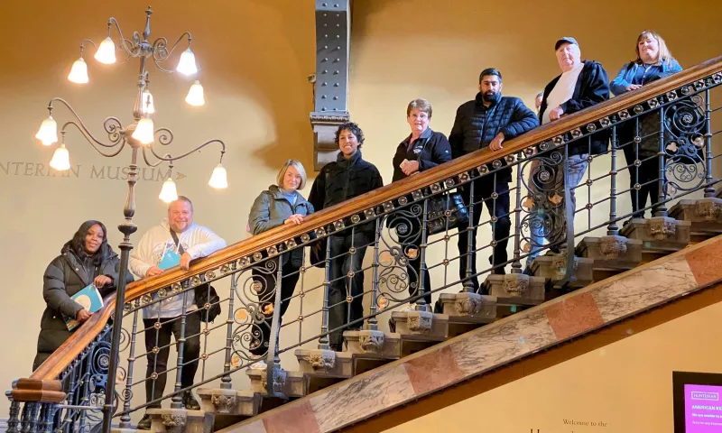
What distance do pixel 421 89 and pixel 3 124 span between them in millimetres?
3562

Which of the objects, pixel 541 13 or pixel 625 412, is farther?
pixel 541 13

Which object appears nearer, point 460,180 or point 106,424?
point 106,424

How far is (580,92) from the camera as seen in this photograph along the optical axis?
16.8ft

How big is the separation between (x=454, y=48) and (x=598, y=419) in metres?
3.66

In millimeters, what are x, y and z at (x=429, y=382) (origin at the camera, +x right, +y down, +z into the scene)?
(374, 914, 4707)

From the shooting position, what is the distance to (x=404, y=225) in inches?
194

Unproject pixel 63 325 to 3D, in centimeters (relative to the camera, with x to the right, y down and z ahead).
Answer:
(-188, 69, 542)

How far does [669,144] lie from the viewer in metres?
5.04

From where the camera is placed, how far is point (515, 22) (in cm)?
731

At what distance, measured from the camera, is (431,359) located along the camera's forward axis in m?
4.72

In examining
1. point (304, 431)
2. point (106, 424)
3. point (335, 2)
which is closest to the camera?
point (106, 424)

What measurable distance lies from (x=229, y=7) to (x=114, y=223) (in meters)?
2.10

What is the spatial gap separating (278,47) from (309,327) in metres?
2.41

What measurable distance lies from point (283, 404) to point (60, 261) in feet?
6.11

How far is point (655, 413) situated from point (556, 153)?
1.54 metres

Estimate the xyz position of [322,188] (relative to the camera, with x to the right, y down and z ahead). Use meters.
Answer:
(-0.25, -0.18, 5.49)

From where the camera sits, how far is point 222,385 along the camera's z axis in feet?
15.8

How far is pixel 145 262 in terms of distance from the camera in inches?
217

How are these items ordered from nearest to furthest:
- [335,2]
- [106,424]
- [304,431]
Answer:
[106,424], [304,431], [335,2]

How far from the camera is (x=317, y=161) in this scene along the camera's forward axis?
6.91 metres

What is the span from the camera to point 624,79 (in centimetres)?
531
